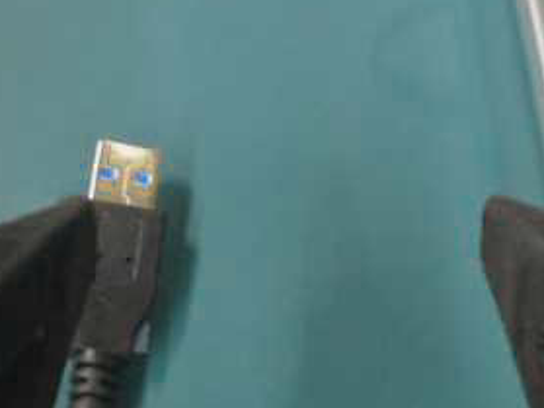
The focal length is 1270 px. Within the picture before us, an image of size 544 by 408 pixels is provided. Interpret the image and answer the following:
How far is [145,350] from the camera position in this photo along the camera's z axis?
21.9 cm

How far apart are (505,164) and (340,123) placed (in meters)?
0.03

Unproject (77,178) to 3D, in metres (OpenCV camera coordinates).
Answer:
(-0.037, -0.005, 0.237)

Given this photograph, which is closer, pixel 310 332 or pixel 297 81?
pixel 310 332

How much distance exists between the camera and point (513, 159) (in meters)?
0.24

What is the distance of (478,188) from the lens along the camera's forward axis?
239 mm

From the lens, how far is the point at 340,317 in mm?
225

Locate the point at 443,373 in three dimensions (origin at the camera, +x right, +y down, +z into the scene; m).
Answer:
(0.030, 0.029, 0.220)

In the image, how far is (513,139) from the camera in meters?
0.24

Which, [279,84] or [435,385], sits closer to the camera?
[435,385]

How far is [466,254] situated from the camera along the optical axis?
232 mm

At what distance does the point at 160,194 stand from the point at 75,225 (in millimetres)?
85

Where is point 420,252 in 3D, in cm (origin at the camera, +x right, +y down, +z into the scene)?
(2.7, 0.9, 23.2)

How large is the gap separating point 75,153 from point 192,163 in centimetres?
2.2

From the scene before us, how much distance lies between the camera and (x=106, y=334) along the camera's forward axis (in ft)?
0.70

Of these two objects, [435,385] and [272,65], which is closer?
[435,385]

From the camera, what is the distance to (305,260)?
23.0cm

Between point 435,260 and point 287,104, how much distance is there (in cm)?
4.3

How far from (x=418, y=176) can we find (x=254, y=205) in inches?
1.24

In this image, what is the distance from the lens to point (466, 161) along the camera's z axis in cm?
24.2

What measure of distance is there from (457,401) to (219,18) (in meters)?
0.09
